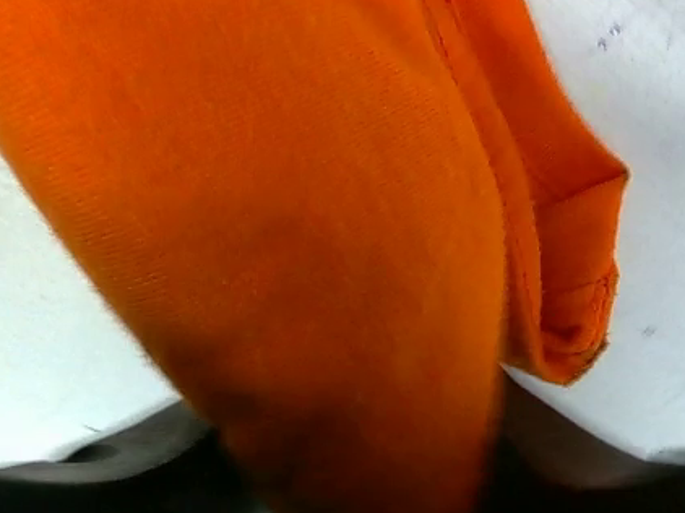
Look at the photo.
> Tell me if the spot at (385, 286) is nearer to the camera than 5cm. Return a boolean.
false
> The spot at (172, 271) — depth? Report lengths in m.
Roughly 0.079m from the viewpoint.
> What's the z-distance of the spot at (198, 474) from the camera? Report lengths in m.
Its depth is about 0.072m.
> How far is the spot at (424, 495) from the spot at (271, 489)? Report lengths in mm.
Straight line: 22mm.
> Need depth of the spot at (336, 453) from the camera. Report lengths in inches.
Around 3.4in.
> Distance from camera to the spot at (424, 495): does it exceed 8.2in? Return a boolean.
false
